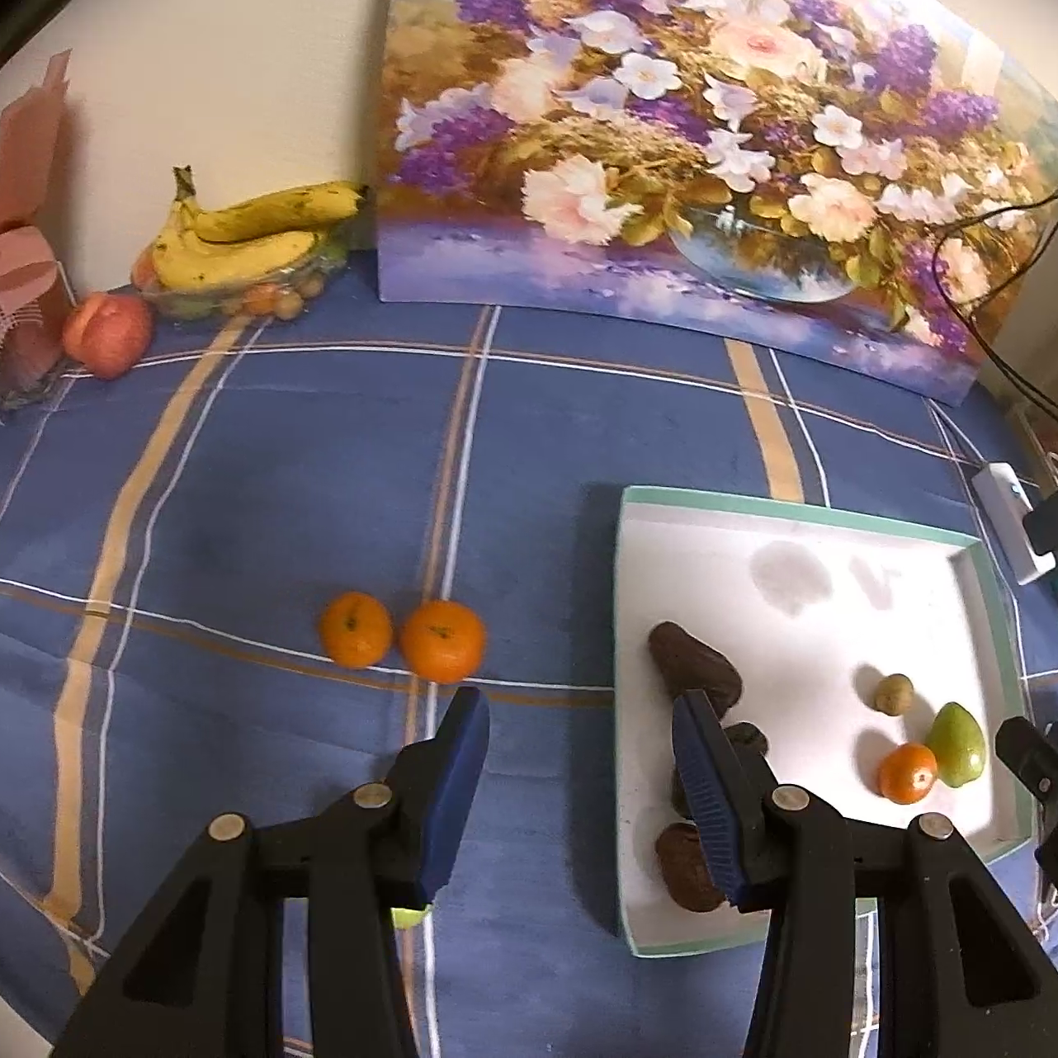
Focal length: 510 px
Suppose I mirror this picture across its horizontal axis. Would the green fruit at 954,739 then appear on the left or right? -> right
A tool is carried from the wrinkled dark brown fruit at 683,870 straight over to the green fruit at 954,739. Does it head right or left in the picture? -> right
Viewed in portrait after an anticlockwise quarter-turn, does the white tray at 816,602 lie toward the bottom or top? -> top
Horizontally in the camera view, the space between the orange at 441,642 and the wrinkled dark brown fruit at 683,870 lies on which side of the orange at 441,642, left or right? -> right
